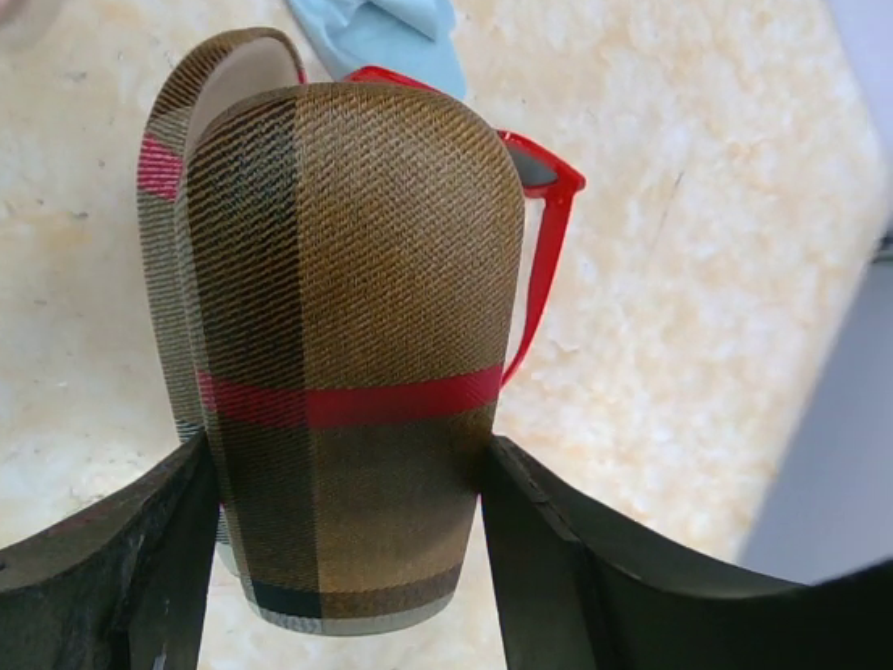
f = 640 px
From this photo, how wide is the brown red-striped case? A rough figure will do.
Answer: About 7 cm.
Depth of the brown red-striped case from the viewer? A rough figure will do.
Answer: About 10 cm.
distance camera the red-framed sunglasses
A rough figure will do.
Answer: About 35 cm.
